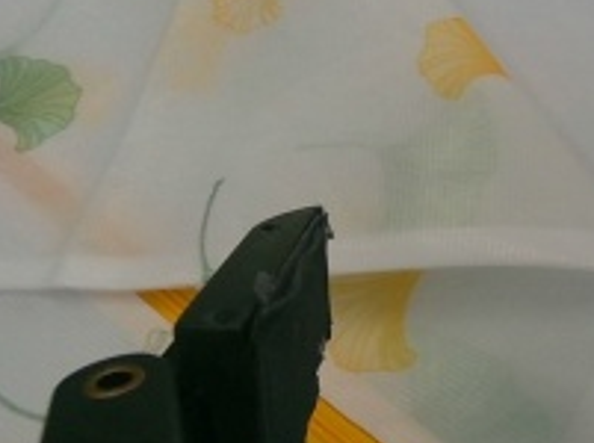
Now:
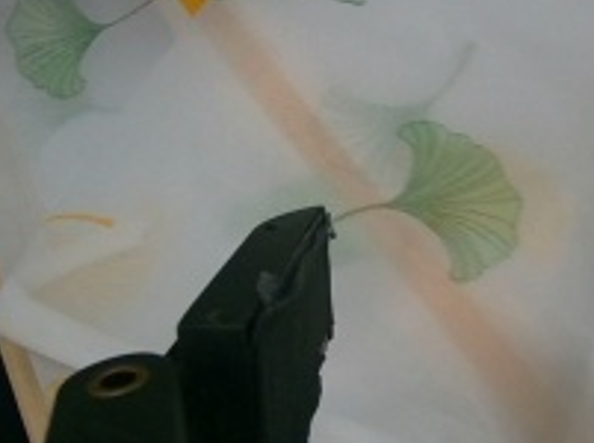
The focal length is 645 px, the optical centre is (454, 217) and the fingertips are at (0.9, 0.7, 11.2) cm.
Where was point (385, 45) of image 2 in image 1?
out of view
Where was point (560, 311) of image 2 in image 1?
[99, 151]
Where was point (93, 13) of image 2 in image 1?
out of view
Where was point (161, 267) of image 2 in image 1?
out of view
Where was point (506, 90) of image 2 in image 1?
[80, 22]
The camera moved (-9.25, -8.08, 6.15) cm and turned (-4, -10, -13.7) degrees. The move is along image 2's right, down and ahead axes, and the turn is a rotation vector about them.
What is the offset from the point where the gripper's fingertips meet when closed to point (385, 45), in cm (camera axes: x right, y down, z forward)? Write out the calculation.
Match in image 1: out of view, so can't triangulate
Estimated depth: about 21.2 cm
Right of the camera = (x - centre x) * depth / focal length = (385 - 454) * 21.2 / 645 = -2.3 cm
Down from the camera = (y - centre y) * depth / focal length = (45 - 217) * 21.2 / 645 = -5.7 cm
From the fingertips = (right, down, depth) - fingertips = (-2.3, -5.7, 21.2) - (0.9, 0.7, 11.2) = (-3.2, -6.4, 10.0) cm
Between the fingers? no
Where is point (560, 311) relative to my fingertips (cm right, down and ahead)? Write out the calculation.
Match in image 1: (99, 151)
Lens distortion: small
With the camera's turn undone = (99, 151) rotated by (4, 10, 13.7) degrees = (258, 47)
Shift in x = 258 - 560 = -302 px
Pixels from centre = 258 - 454 = -196 px
Depth = (focal length * move right - pixels from centre * move ahead) / shift = (645 * (-9.25) - (-196) * 6.15) / (-302) = (-5966.25 - (-1205.4)) / (-302) = -4760.85 / (-302) = 15.8 cm
Right of the camera = (x - centre x) * depth / focal length = (560 - 454) * 15.8 / 645 = 2.6 cm
Down from the camera = (y - centre y) * depth / focal length = (311 - 217) * 15.8 / 645 = 2.3 cm
From the fingertips = (right, down, depth) - fingertips = (2.6, 2.3, 15.8) - (0.9, 0.7, 11.2) = (1.7, 1.6, 4.6) cm
Between the fingers? no
